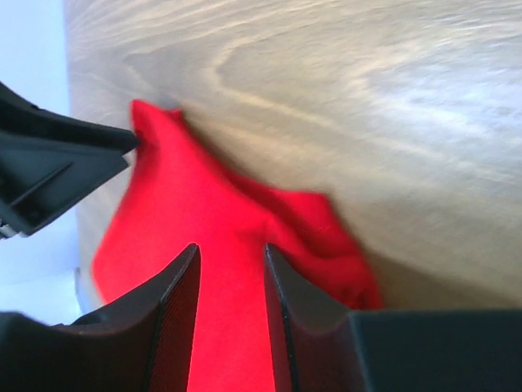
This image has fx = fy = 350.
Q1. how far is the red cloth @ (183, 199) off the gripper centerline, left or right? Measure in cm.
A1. Estimate: 3.3 cm left.

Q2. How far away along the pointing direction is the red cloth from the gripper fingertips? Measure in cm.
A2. Something like 6.8 cm.

